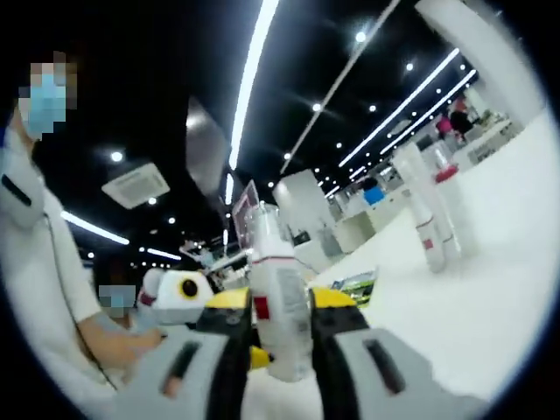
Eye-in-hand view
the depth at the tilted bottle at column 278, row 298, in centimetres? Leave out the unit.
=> 8.9
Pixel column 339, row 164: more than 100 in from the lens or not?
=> yes
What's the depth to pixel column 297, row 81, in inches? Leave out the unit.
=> 87.7
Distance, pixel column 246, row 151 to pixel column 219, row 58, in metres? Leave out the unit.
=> 2.155
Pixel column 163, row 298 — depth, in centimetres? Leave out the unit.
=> 14.6
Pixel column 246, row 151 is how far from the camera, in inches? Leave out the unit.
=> 136.6
